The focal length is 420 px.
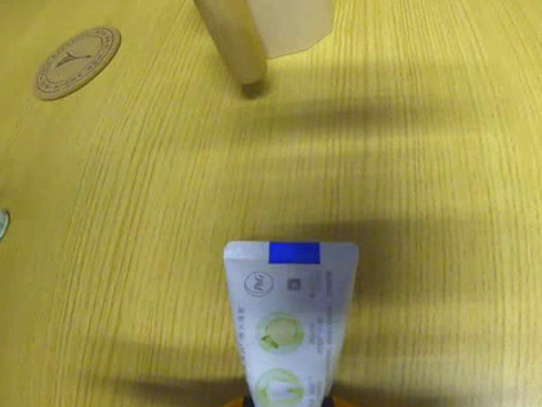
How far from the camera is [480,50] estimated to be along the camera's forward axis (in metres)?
0.212

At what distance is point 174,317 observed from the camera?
183 mm

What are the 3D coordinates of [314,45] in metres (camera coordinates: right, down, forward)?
(0.027, -0.114, 0.244)

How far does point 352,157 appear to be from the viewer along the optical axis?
0.653 feet

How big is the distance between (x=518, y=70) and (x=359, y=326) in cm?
18.6

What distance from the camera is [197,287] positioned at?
18.7 cm

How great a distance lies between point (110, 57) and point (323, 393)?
0.310 meters

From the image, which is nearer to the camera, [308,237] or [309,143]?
[308,237]

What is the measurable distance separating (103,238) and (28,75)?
0.246 m

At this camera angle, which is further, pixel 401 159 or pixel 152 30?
pixel 152 30

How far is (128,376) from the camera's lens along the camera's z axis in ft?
0.572

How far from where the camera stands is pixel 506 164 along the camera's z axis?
0.176m

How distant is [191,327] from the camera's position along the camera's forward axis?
0.587 feet

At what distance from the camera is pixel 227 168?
0.215m

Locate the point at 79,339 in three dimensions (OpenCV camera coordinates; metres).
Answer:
(-0.102, 0.080, 0.190)

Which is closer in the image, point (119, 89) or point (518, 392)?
point (518, 392)

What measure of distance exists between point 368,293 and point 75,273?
0.157 m

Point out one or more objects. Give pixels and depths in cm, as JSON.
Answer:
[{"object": "coaster", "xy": [76, 63], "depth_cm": 31.0}, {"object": "white toothpaste tube", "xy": [286, 326], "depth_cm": 11.7}]
